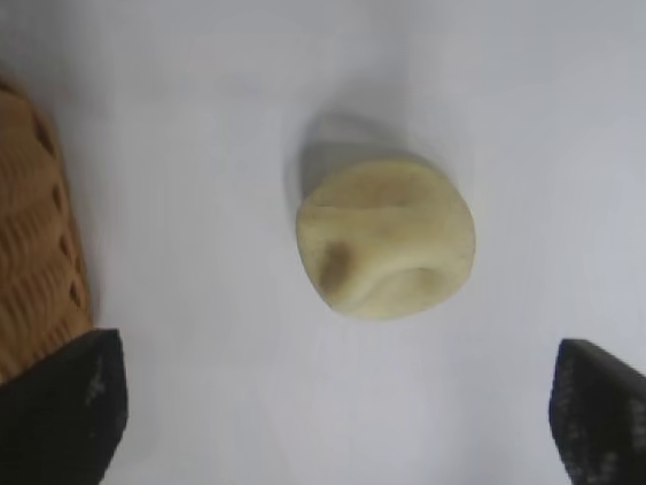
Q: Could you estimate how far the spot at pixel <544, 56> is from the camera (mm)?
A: In this image, the depth of the spot at pixel <544, 56> is roughly 191 millimeters.
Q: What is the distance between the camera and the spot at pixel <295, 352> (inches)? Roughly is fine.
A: The spot at pixel <295, 352> lies at roughly 10 inches from the camera.
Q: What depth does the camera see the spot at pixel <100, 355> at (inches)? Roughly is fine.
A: In this image, the depth of the spot at pixel <100, 355> is roughly 4 inches.
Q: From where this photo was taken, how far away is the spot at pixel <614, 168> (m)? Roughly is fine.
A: From where the picture was taken, the spot at pixel <614, 168> is about 0.20 meters away.
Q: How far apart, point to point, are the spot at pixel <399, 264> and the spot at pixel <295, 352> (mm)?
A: A string stretched from the spot at pixel <399, 264> to the spot at pixel <295, 352> would measure 89 millimeters.
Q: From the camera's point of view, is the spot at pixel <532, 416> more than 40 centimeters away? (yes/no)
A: No
